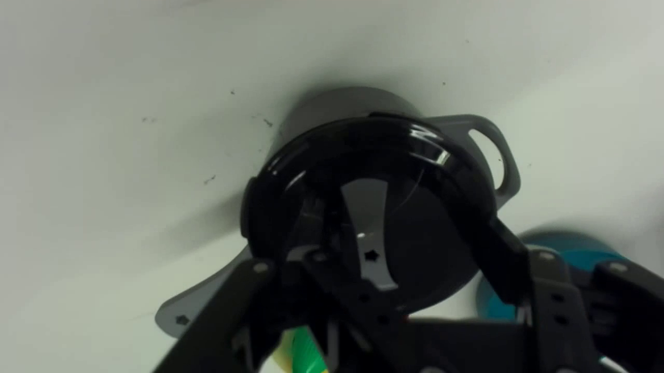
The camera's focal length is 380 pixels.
Is the shallow round teal pan located at (576, 243) less than 40 cm from the camera? Reply YES or NO. Answer: YES
Compare the depth of the point at (593, 184) and the glossy dark round lid located at (426, 232). Which is farther? Answer: point at (593, 184)
How far away from the viewer does the point at (237, 243) sit, in cm? Roughly is fine. Digits only. Answer: 27
Check which of the point at (423, 183) and the point at (108, 270) is farther from the camera. Answer: point at (108, 270)
Distance of the glossy dark round lid located at (426, 232) relative to the shallow round teal pan located at (576, 243), in cm? Roughly is fine. Digits only. Answer: 15
What distance separates the point at (402, 214) from the point at (44, 231), in cm? Roughly is fine. Digits only. Answer: 26
Compute the depth of the point at (44, 231) in camera coordinates. Measure in cm. Roughly is fine. Digits only. Answer: 27
